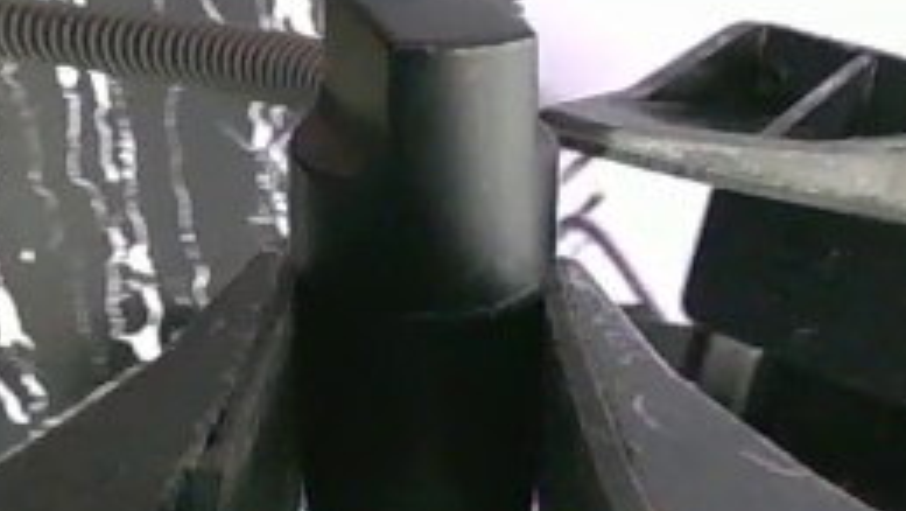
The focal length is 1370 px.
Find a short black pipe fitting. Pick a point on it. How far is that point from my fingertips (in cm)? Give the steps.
Where the fingertips would meet: pixel (414, 277), depth ≈ 14.9 cm
Short black pipe fitting: pixel (421, 404), depth ≈ 12.4 cm
Forward = object depth - fingertip depth = 12.4 - 14.9 = -2.5 cm
Right of the fingertips ≈ 0.1 cm
Down from the fingertips ≈ 0.8 cm
Total distance = sqrt(forward^2 + right^2 + down^2) = sqrt((-2.5)^2 + 0.1^2 + 0.8^2) = 2.6 cm
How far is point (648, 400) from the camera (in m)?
0.100
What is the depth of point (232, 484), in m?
0.085
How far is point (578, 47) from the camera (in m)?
0.833
